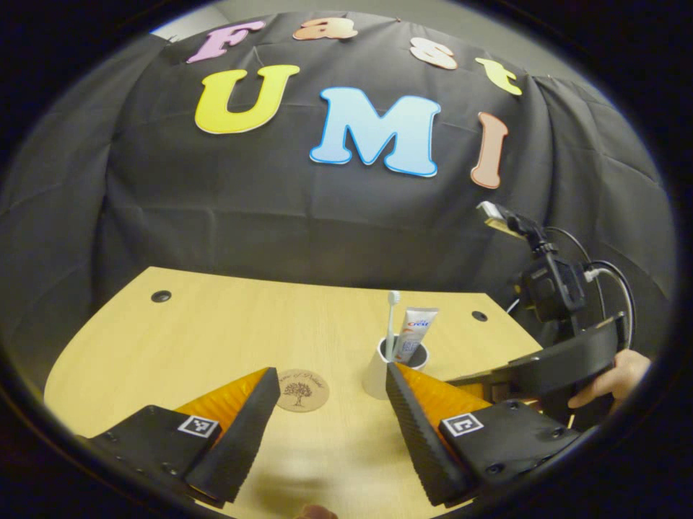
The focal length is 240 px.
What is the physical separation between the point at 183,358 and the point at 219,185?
0.619 meters

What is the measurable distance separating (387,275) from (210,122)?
0.923 metres

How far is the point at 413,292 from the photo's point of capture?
31.00 inches

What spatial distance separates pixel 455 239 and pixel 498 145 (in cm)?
50.6

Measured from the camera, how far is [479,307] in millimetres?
739

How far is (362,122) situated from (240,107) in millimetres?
423

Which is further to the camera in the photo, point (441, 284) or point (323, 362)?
point (441, 284)

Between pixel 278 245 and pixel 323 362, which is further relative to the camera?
pixel 278 245

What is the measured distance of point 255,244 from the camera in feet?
2.502

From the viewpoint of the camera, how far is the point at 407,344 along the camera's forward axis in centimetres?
33.9

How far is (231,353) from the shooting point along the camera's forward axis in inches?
15.16

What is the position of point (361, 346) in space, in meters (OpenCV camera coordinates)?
(0.035, 0.220, 0.483)

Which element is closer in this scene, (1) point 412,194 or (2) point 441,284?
(1) point 412,194

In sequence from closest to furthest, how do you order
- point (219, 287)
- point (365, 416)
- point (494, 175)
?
point (365, 416), point (219, 287), point (494, 175)

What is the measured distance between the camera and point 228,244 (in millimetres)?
745

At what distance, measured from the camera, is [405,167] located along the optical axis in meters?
0.717

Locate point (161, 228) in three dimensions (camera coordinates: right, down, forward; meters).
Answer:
(-0.707, -0.146, 0.670)

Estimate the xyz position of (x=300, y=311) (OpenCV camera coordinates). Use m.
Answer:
(-0.120, 0.155, 0.587)

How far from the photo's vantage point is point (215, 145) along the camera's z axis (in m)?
0.601

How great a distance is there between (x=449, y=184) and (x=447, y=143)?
0.572ft

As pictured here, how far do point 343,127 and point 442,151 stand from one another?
35.6 cm

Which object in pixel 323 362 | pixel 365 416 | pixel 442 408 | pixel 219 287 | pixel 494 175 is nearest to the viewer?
pixel 442 408

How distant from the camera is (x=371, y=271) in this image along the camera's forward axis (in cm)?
85.1
